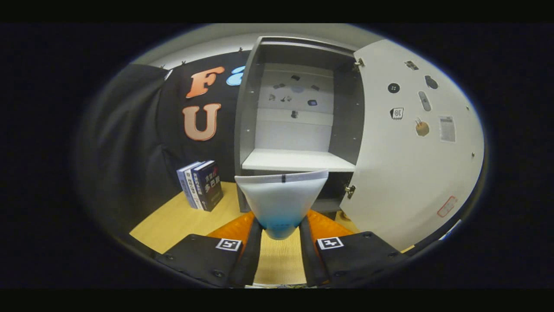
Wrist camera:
Measured from the camera, the point at (205,97) is 76.0 cm away.
Judging by eye, the point at (335,127) is 60.5 cm from the camera.
The straight-line distance between the point at (335,127) and the point at (307,148) is 18.7 cm.
Depth-wise, of the point at (309,151) and the point at (251,190), the nearer is the point at (251,190).
Judging by eye, the point at (307,148) is 70.0 cm from the camera.
The estimated depth of the point at (307,139) from the camera is 68.2 cm.
